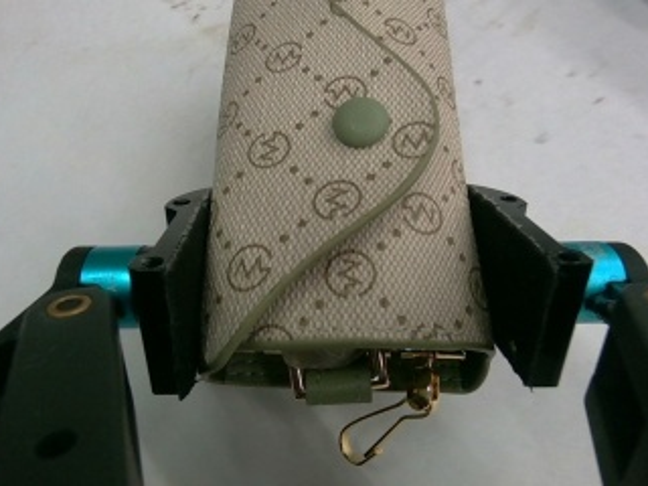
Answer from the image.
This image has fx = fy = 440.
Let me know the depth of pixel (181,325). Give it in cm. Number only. 7.3
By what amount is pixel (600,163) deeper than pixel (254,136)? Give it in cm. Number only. 6.4
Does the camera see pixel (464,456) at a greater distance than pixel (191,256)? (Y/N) Y
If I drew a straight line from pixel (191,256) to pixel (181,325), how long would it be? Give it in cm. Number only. 1.3
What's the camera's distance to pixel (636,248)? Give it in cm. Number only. 13.7
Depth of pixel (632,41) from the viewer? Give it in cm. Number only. 18.2
